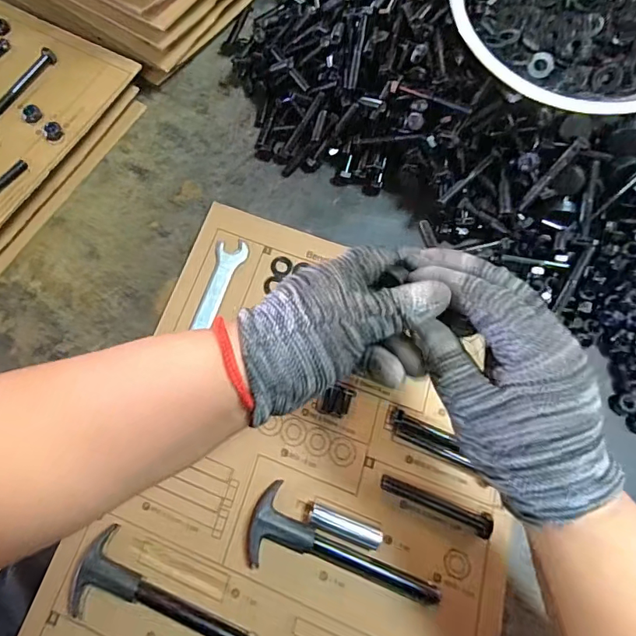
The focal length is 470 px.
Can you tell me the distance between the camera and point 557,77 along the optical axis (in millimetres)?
405

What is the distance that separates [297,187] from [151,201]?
0.146 metres

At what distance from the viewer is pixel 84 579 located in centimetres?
33.4

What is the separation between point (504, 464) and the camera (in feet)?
0.887

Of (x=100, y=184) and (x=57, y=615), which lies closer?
(x=57, y=615)

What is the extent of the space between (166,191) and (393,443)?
0.300m

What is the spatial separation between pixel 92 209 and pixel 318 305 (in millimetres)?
291

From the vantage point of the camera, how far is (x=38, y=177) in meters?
0.377

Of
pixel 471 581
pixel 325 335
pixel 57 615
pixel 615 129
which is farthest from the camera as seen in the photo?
pixel 615 129

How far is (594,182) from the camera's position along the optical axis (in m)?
0.441

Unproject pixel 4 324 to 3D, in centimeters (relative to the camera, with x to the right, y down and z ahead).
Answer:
(-27.9, 0.7, 38.0)

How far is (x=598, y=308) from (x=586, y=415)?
0.230 meters

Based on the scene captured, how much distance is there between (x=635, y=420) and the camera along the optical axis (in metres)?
0.446

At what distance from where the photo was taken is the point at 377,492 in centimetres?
39.8

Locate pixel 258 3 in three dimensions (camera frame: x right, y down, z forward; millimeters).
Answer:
(-71, -378, 518)

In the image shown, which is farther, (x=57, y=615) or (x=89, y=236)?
(x=89, y=236)

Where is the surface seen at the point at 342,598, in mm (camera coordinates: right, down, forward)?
(10, 190, 373)

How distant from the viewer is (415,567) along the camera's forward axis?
15.18 inches

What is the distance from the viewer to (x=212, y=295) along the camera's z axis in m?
0.409

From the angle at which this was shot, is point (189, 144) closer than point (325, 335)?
No

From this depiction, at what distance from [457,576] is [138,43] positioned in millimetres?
533

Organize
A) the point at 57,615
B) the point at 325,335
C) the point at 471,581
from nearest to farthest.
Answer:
the point at 325,335, the point at 57,615, the point at 471,581

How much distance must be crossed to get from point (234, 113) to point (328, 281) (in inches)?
11.74
